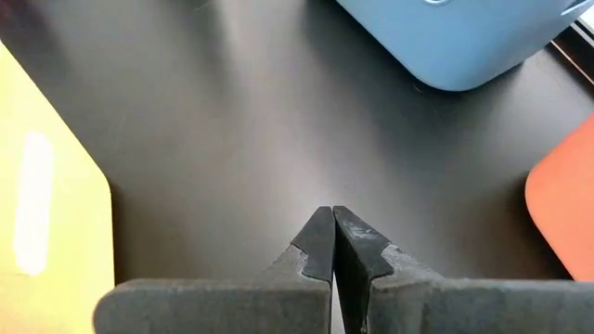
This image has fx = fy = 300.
farther target (the spot at (66, 75), the blue bin at (464, 46)):
The spot at (66, 75)
3D distance between the spot at (20, 249) and the blue bin at (464, 46):
27cm
the spot at (20, 249) distance from viewpoint:
11cm
depth to the spot at (66, 45):
28cm
depth order the spot at (478, 74) vs the spot at (357, 293) - farther:
The spot at (478, 74)
depth of the spot at (519, 19):
18cm
depth at the spot at (200, 122):
25cm
real distance the spot at (519, 19) to the spot at (478, 74):
6cm
